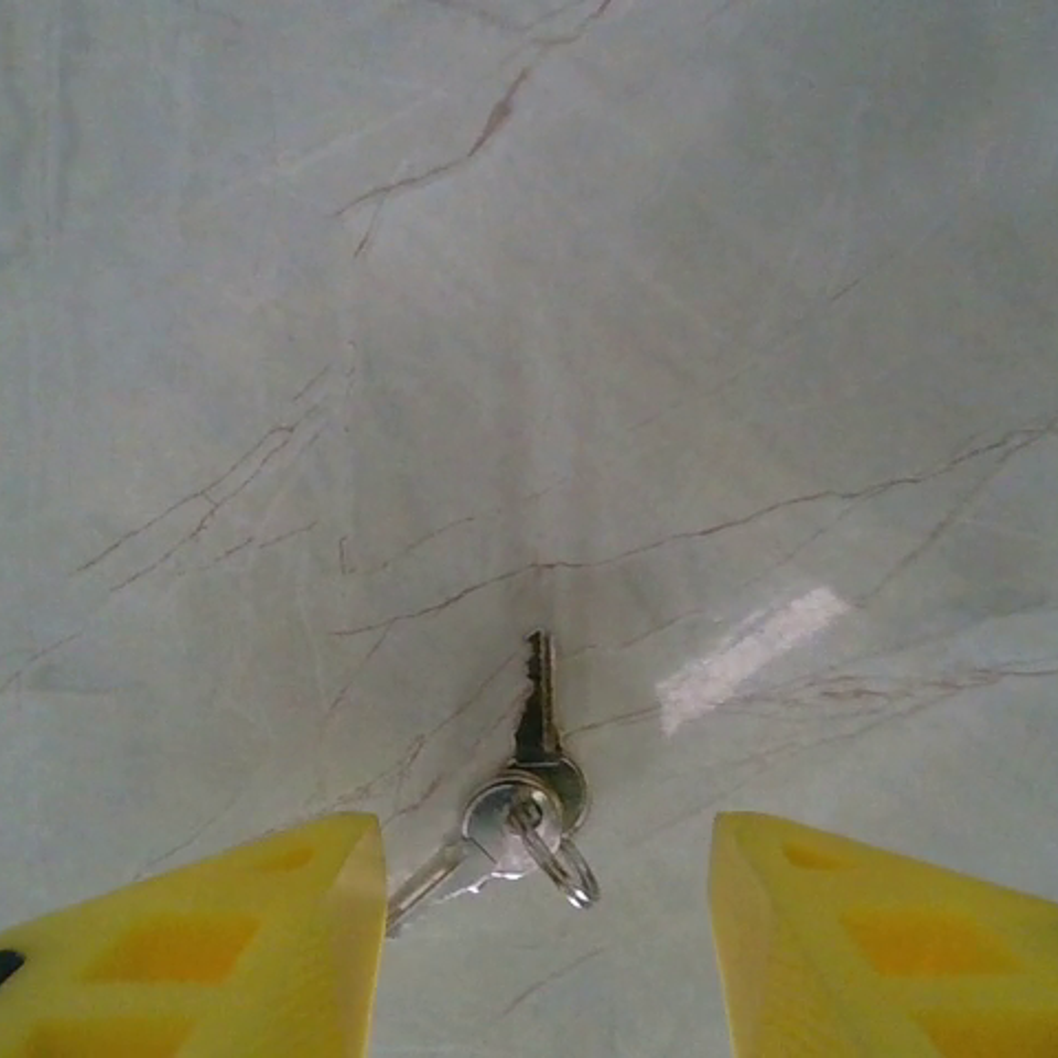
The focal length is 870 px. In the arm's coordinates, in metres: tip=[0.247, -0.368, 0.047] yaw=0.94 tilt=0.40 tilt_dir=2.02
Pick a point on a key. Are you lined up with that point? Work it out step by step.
Key: pixel (538, 737)
Where the gripper would land: (508, 768)
Error right in the picture ≈ 0.005 m
Error up in the picture ≈ 0.004 m
Picture right, in the arm's axes = (cos(yaw), sin(yaw)) = (cos(0.94), sin(0.94)) = (0.590, 0.808)
Picture up, in the arm's axes = (-sin(yaw), cos(yaw)) = (-0.808, 0.590)
Move = error right × picture right + error up × picture up = 0.005 × (0.590, 0.808) + 0.004 × (-0.808, 0.590) = (0.000, 0.006) m
Goal = tip + move = (0.247, -0.368) + (0.000, 0.006) = (0.247, -0.362) m
Distance to move = √(0.000² + 0.006²) = 0.006 m
Lined up (within 0.02 m)? 0.006 < 0.02, so yes
